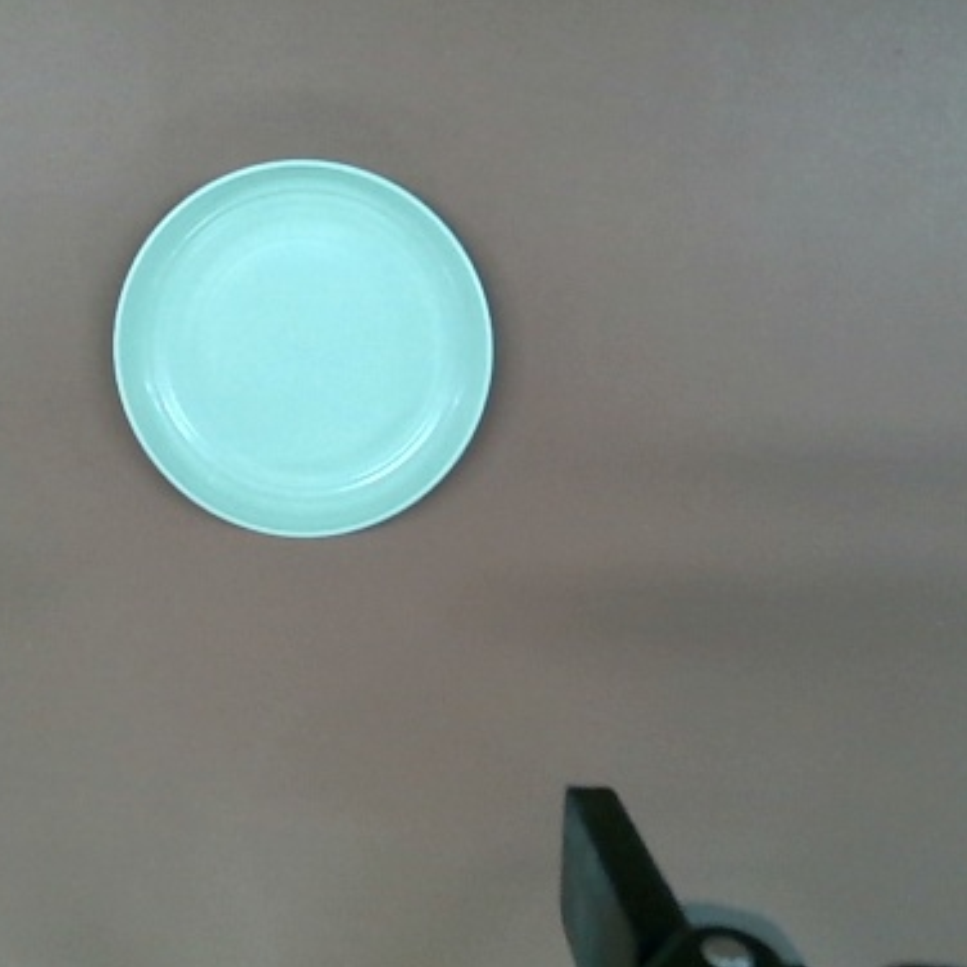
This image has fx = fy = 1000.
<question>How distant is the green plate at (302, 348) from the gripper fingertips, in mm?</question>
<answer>394 mm</answer>
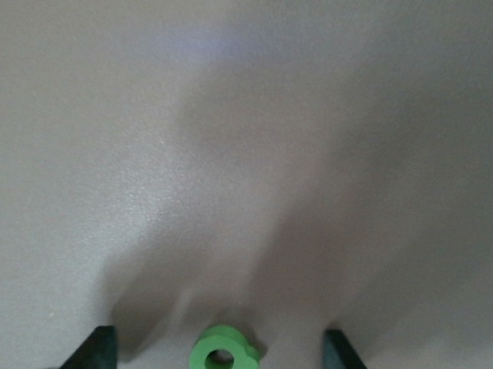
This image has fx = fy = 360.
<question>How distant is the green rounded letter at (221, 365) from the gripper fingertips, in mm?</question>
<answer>19 mm</answer>
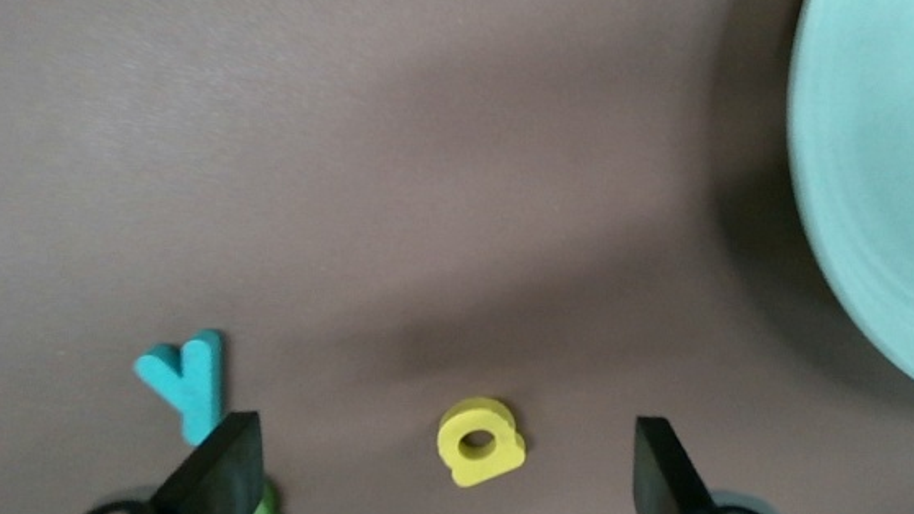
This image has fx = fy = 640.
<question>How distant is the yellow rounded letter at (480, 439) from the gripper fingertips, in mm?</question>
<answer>43 mm</answer>
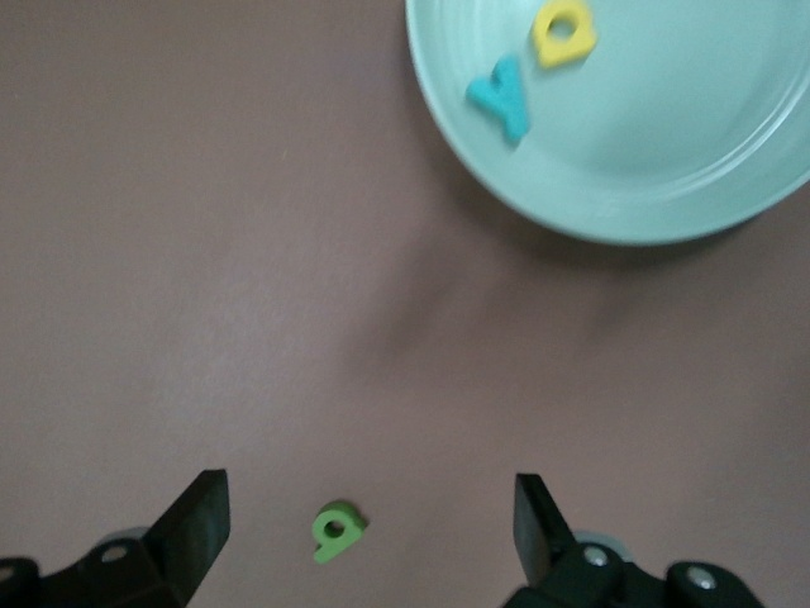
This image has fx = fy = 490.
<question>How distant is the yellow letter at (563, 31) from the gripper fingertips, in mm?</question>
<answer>202 mm</answer>
